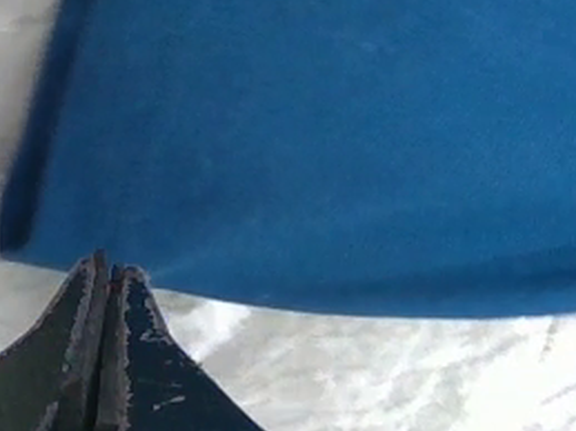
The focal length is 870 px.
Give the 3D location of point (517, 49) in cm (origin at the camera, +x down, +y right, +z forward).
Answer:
(-4.1, 5.6, 22.4)

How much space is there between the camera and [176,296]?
21.2 cm

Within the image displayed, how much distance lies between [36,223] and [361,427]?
4.78 inches

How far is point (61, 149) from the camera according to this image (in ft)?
0.59

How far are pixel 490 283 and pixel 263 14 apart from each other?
108 mm

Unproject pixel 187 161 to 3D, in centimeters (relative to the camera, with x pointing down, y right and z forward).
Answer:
(-1.2, -2.3, 19.4)

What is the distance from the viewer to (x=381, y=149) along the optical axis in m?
0.22

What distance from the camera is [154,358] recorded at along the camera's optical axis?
99 mm

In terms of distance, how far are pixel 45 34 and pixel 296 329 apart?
0.10m

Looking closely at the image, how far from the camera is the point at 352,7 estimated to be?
7.86 inches

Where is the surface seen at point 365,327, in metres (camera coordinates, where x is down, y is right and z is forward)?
(0.030, 0.020, 0.245)

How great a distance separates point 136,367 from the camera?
9.5 centimetres

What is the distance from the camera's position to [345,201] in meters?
0.22

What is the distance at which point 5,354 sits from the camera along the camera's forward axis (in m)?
0.10

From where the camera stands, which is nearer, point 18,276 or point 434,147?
point 18,276

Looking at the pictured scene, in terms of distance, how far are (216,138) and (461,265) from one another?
85 mm

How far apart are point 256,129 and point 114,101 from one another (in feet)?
0.11

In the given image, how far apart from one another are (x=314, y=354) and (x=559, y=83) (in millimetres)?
95

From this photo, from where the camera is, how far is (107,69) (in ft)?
0.59
